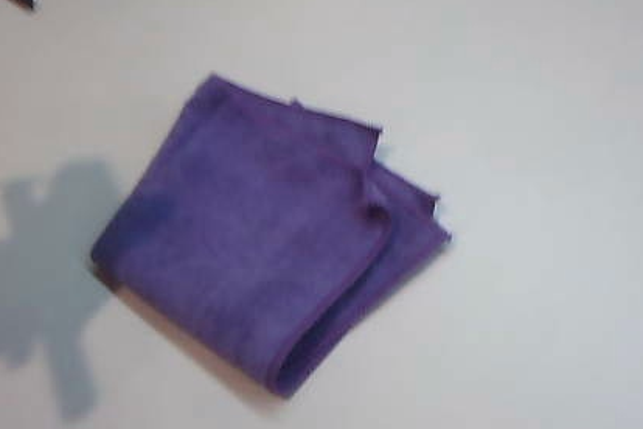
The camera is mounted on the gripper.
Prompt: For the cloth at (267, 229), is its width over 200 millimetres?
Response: no

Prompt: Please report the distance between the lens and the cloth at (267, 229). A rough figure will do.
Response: approx. 17 inches

